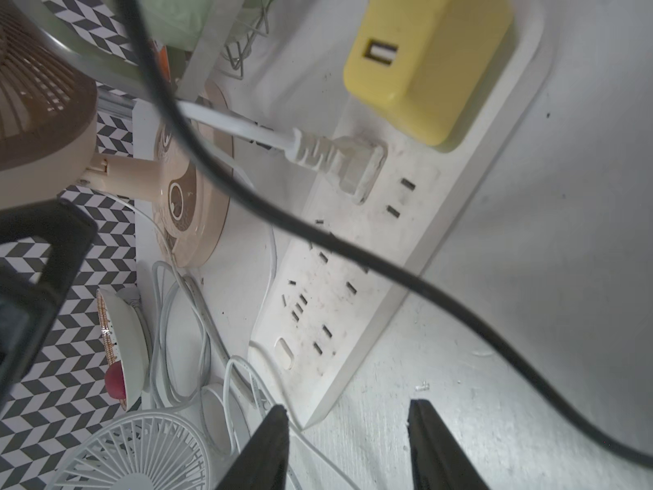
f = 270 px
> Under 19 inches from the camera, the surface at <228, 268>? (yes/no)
yes
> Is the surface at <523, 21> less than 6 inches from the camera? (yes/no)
yes
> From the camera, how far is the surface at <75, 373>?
18.7 inches
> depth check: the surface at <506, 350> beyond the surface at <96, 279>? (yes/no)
no
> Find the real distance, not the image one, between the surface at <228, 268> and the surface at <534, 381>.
9.1 inches
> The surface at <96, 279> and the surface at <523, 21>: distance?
27.2 inches
